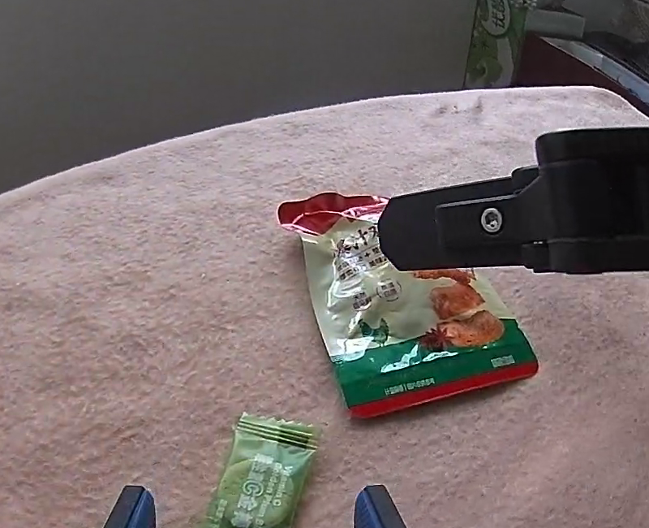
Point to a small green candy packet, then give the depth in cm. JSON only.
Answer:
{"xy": [255, 501], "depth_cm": 12.1}

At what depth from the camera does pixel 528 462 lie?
137 millimetres

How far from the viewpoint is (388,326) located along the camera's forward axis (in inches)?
6.55

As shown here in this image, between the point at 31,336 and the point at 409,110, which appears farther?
the point at 409,110

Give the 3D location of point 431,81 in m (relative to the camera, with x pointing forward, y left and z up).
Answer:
(0.883, -0.204, 0.346)

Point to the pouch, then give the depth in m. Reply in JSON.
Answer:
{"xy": [407, 309], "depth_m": 0.169}

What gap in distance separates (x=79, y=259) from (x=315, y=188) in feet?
0.362

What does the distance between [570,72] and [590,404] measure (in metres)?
0.728

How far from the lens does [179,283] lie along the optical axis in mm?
182

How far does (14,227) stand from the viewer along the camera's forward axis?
8.03 inches

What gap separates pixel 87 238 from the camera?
0.654 feet

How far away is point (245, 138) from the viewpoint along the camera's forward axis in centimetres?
26.4

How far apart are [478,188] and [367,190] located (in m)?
0.133

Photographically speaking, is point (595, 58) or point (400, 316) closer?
point (400, 316)

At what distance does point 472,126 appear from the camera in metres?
0.298

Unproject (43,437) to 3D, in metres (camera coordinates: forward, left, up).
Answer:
(0.130, 0.087, -0.051)

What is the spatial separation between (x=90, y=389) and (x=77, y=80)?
0.573 m

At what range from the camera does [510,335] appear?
0.170 m
